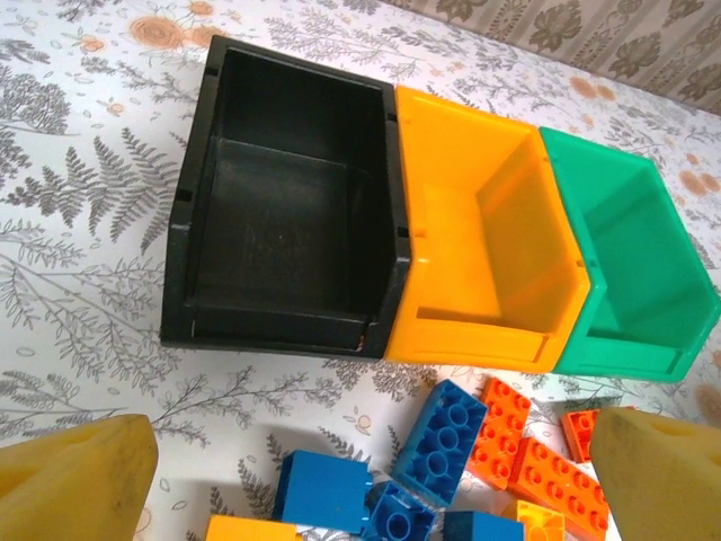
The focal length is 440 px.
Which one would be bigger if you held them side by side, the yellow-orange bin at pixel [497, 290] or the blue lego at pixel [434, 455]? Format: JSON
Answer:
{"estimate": "yellow-orange bin"}
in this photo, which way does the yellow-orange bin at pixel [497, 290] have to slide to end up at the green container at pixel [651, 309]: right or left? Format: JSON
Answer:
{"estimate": "right"}
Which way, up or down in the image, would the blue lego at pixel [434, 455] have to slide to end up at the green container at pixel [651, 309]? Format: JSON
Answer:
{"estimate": "up"}
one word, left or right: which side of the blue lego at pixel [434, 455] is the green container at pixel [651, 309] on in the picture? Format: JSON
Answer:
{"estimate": "right"}
